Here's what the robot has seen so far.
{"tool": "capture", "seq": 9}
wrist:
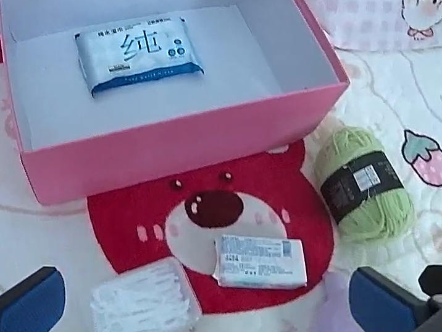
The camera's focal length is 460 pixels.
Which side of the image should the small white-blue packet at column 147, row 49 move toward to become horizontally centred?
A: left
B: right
B
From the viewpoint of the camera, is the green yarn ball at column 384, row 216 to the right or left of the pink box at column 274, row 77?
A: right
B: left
A
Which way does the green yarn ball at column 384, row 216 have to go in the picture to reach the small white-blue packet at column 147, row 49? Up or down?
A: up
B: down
A
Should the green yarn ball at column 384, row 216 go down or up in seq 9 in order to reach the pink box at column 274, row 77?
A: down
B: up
B
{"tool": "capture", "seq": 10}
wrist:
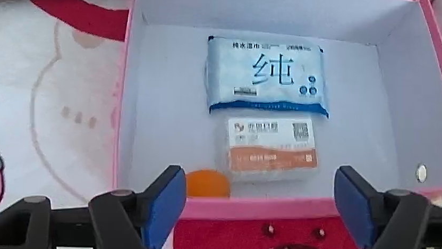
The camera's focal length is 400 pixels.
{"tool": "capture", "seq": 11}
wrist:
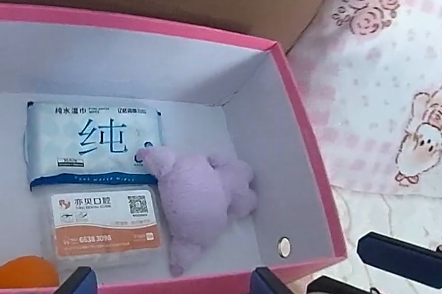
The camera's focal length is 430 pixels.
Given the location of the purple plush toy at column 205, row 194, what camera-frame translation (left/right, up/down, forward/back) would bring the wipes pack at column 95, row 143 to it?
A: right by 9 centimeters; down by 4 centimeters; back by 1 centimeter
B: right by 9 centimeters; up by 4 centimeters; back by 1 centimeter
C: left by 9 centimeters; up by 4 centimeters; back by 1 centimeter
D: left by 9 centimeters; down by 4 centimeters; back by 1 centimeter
A
